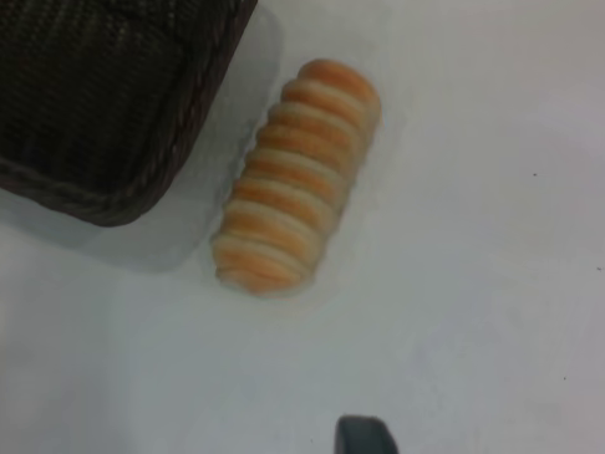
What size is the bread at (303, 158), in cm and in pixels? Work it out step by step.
Physical size ~ 14.4 cm
Endpoints: (249, 291), (343, 64)
Size in pixels = sqrt((343 - 249)**2 + (291 - 64)**2) = 246 px
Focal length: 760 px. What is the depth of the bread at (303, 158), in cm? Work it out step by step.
Depth = focal length * physical size / size in pixels = 760 * 14.4 / 246 = 44.5 cm
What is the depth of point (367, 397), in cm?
42.5
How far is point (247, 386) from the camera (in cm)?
43.7
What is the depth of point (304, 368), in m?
0.435
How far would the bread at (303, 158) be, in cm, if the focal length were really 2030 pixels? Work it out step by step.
Depth = focal length * physical size / size in pixels = 2030 * 14.4 / 246 = 118.8 cm
